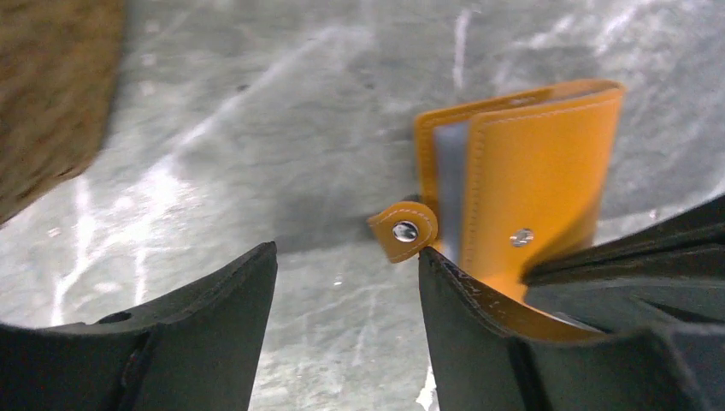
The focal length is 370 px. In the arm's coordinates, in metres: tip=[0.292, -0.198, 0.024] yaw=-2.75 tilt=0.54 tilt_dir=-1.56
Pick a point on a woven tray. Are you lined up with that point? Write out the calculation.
Woven tray: at (61, 36)
Spot straight below the gripper: (341, 236)
Error right in the image ≈ -0.069 m
Error up in the image ≈ 0.077 m
Image right, in the arm's axes = (cos(yaw), sin(yaw)) = (cos(-2.75), sin(-2.75)) = (-0.924, -0.382)
Image up, in the arm's axes = (-sin(yaw), cos(yaw)) = (0.382, -0.924)
Move = error right · image right + error up · image up = -0.069 · (-0.924, -0.382) + 0.077 · (0.382, -0.924) = (0.093, -0.045) m
Target = tip + move = (0.292, -0.198) + (0.093, -0.045) = (0.385, -0.243) m
Distance to move = √(0.093² + (-0.045)²) = 0.103 m
Lined up (within 0.02 m)? 0.103 ≥ 0.02, so no
